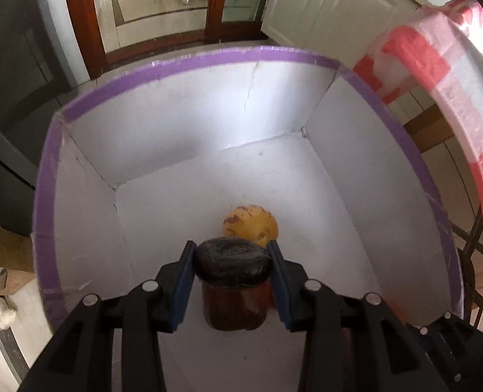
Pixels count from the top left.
the depth at the yellow fruit at (250, 225)?
16.0 cm.

What depth would a depth sensor at the camera report for pixel (93, 109)?
10.1 cm.

Distance from camera: which is greater, pixel (99, 135) or the dark wrinkled fruit at (231, 263)?
Pixel (99, 135).

By how much does the camera's distance to pixel (265, 153) exceed its distance to the dark red apple at (233, 307)?
10.9 cm.

What is the depth value of pixel (250, 293)?
13.0 cm.

How much extra depth does pixel (222, 33) have over pixel (373, 88)?
88.0 cm.

Estimate how far the yellow fruit at (250, 225) lies from pixel (250, 293) in the physical scene.
5.3 cm.

What's the distance from my viewpoint to pixel (293, 29)?
82.2 cm.

